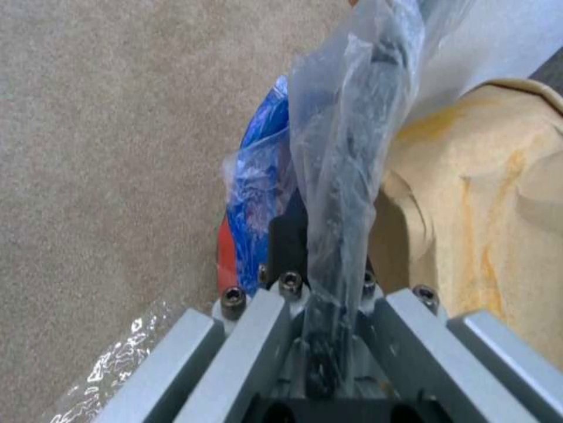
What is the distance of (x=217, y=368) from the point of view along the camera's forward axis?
64 mm

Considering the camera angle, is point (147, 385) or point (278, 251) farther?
point (278, 251)

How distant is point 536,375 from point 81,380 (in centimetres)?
33.8

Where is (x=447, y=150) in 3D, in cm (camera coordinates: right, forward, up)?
(6.2, 10.7, 1.7)

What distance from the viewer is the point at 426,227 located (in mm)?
103

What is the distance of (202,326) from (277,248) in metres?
0.044

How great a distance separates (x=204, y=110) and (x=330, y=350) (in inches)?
15.14

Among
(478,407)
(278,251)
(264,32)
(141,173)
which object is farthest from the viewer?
(264,32)

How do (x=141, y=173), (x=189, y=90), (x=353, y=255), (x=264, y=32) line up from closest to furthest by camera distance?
(x=353, y=255) → (x=141, y=173) → (x=189, y=90) → (x=264, y=32)

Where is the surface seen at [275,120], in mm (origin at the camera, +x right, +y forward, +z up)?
(-3, 159, 37)

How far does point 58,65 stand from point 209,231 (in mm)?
233

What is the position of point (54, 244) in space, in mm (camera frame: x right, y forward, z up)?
(-233, 290, -26)

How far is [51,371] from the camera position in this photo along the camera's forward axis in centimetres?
26.3

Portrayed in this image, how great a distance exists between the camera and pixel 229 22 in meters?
0.495

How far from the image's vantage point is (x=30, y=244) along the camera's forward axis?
281mm

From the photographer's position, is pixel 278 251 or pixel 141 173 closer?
pixel 278 251

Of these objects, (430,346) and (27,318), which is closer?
(430,346)

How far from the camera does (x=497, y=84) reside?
0.126 m

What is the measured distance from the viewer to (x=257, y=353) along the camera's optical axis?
0.067 meters

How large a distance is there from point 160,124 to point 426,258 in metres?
0.364

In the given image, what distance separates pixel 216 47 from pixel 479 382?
1.598 feet

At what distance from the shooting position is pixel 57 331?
0.895 feet

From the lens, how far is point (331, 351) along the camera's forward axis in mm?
86
